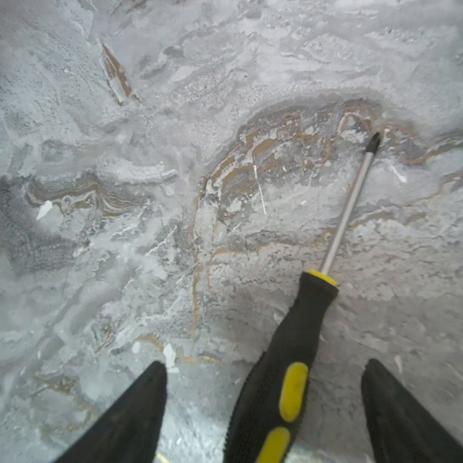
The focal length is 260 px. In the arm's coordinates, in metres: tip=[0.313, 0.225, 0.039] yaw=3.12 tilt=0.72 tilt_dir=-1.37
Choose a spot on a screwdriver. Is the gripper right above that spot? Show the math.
Screwdriver: at (270, 406)
Going straight down, the gripper lands at: (265, 368)
Error right in the picture ≈ 0.002 m
Error up in the picture ≈ -0.012 m
Picture right, in the arm's axes = (cos(yaw), sin(yaw)) = (cos(3.12), sin(3.12)) = (-1.000, 0.022)
Picture up, in the arm's axes = (-sin(yaw), cos(yaw)) = (-0.022, -1.000)
Move = error right × picture right + error up × picture up = 0.002 × (-1.000, 0.022) + (-0.012) × (-0.022, -1.000) = (-0.002, 0.012) m
Goal = tip + move = (0.313, 0.225) + (-0.002, 0.012) = (0.311, 0.237) m
Distance to move = √((-0.002)² + 0.012²) = 0.012 m
Lined up (within 0.02 m)? 0.012 < 0.02, so yes
